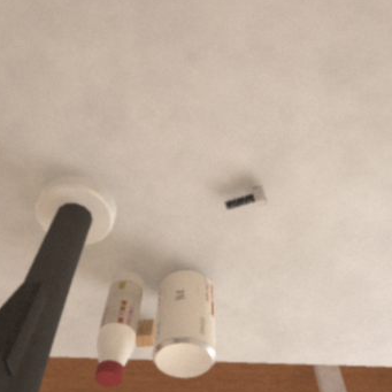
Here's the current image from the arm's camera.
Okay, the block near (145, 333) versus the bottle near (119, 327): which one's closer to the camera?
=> the bottle
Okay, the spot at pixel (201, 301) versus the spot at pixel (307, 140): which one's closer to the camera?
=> the spot at pixel (307, 140)
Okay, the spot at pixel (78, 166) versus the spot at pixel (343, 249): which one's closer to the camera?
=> the spot at pixel (78, 166)
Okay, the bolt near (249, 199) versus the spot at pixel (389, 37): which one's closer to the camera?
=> the spot at pixel (389, 37)
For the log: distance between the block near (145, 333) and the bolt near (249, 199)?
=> 10.4 in
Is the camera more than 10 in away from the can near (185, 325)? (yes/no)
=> yes
